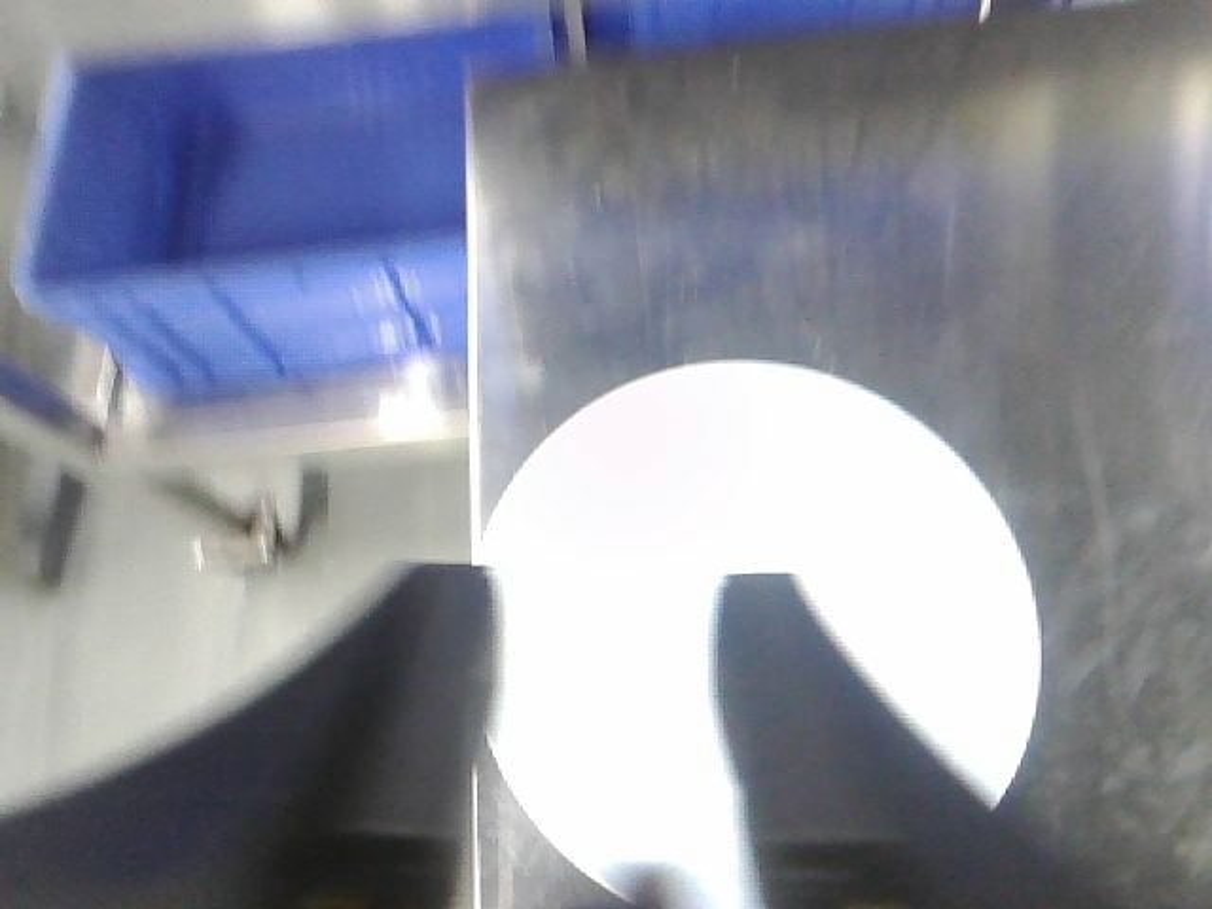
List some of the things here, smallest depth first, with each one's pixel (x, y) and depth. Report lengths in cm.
- white round plate: [610, 548], 33.2 cm
- blue plastic crate: [231, 222], 94.1 cm

